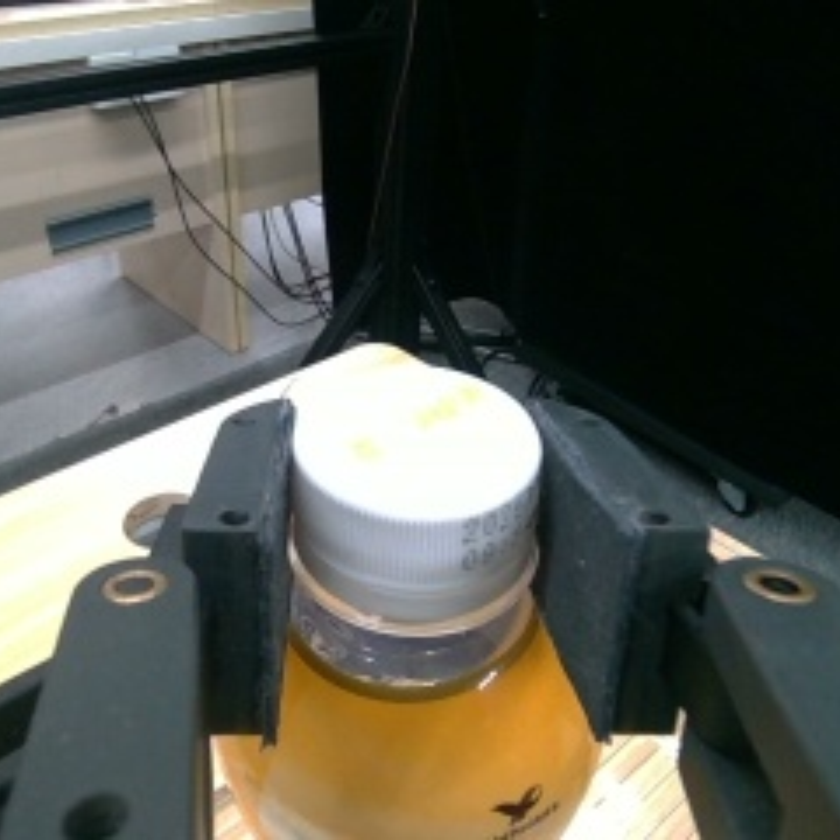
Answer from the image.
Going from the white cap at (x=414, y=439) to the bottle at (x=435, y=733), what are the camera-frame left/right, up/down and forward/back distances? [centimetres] Right 0.2cm, then down 3.3cm, then back 0.5cm
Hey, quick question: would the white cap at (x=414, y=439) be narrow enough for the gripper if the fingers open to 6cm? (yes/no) Yes
